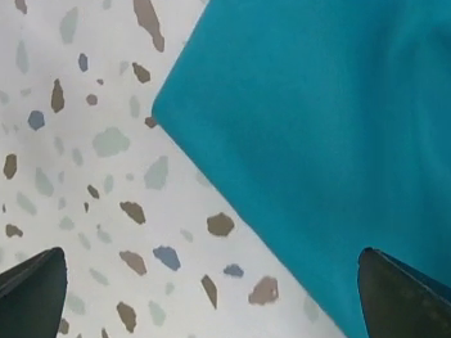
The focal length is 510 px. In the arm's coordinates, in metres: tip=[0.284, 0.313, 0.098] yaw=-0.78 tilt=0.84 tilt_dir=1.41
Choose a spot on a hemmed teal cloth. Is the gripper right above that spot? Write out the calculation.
Hemmed teal cloth: at (392, 82)
Spot straight below the gripper: (312, 206)
Error right in the picture ≈ 0.030 m
Error up in the picture ≈ 0.051 m
Picture right, in the arm's axes = (cos(yaw), sin(yaw)) = (cos(-0.78), sin(-0.78)) = (0.711, -0.703)
Picture up, in the arm's axes = (-sin(yaw), cos(yaw)) = (0.703, 0.711)
Move = error right * picture right + error up * picture up = 0.030 * (0.711, -0.703) + 0.051 * (0.703, 0.711) = (0.057, 0.015) m
New position = tip + move = (0.284, 0.313) + (0.057, 0.015) = (0.341, 0.328) m
Length of the move = sqrt(0.057^2 + 0.015^2) = 0.059 m
Lined up (within 0.02 m)? 0.059 >= 0.02, so no
